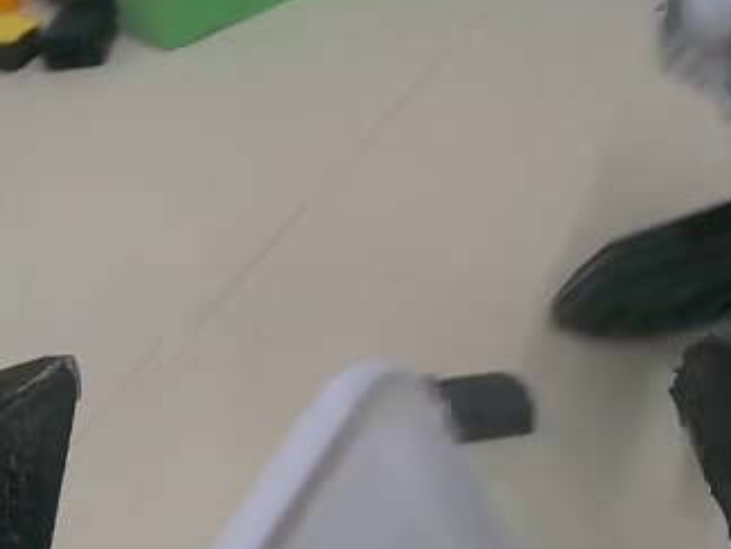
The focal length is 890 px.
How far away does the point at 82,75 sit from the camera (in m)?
0.552

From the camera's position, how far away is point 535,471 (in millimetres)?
258

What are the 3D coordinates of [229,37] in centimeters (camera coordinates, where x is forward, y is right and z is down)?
(56.5, -8.7, -15.0)

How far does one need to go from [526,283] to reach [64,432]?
0.243m

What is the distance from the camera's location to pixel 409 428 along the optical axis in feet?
0.569

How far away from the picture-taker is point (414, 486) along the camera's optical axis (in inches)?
6.82

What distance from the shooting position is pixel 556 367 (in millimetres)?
289

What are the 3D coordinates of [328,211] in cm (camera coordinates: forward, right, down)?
(38.6, -1.7, -2.7)

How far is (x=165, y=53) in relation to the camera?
0.559 meters

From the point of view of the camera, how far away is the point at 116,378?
1.030 feet

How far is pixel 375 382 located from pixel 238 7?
1.493ft

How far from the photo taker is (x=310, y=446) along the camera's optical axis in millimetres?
145

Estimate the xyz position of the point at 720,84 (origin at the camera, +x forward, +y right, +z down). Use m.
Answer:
(0.201, 0.077, -0.041)

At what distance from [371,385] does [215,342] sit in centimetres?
17.5

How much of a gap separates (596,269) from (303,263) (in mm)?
117

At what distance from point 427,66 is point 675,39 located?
0.988 ft

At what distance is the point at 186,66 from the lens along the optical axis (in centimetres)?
53.9

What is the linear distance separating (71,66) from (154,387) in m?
0.322
